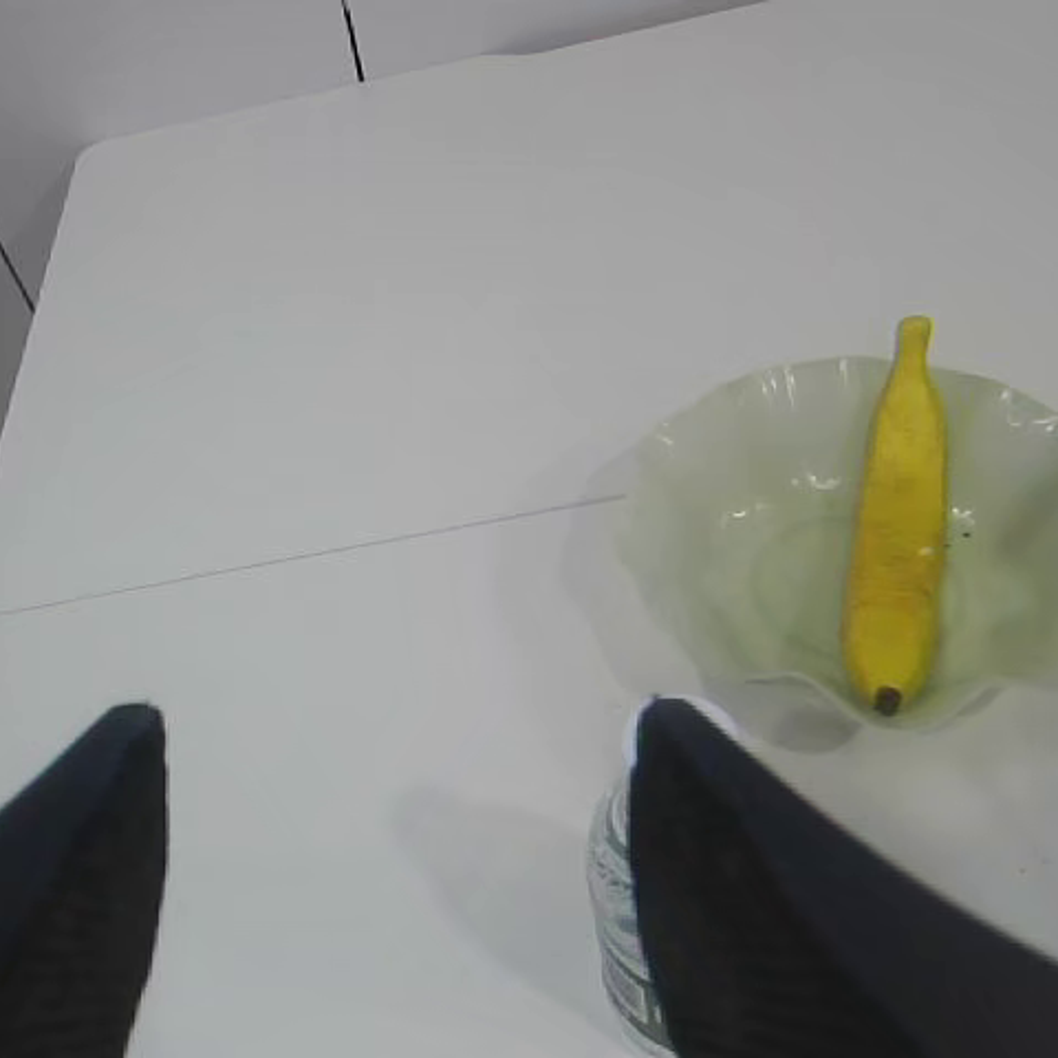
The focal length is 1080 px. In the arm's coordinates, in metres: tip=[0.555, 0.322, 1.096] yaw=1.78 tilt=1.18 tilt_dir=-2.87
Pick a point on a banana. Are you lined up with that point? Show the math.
Banana: pixel (893, 541)
Where the gripper would land if it went straight down: below the picture
Gap right in the picture ≈ 0.187 m
Gap up in the picture ≈ 0.279 m
Picture right, in the arm's axes = (cos(yaw), sin(yaw)) = (cos(1.78), sin(1.78)) = (-0.208, 0.978)
Picture up, in the arm's axes = (-sin(yaw), cos(yaw)) = (-0.978, -0.208)
Move = gap right × picture right + gap up × picture up = 0.187 × (-0.208, 0.978) + 0.279 × (-0.978, -0.208) = (-0.312, 0.125) m
New position = tip + move = (0.555, 0.322) + (-0.312, 0.125) = (0.243, 0.447) m
Length of the move = √((-0.312)² + 0.125²) = 0.336 m
Lined up (within 0.02 m)? 0.336 ≥ 0.02, so no
